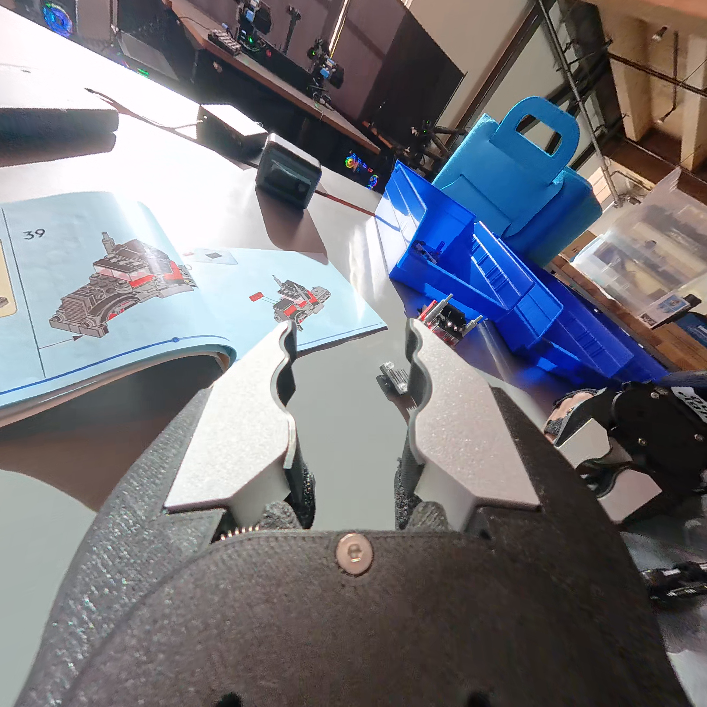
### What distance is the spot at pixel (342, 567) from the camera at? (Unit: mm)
50 mm

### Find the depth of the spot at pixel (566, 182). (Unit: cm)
59.3 cm

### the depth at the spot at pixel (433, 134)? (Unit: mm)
3328 mm

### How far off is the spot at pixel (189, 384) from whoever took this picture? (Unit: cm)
16.9 cm

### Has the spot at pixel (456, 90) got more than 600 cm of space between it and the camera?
nope

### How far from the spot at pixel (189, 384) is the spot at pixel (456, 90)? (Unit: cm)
536.9 cm

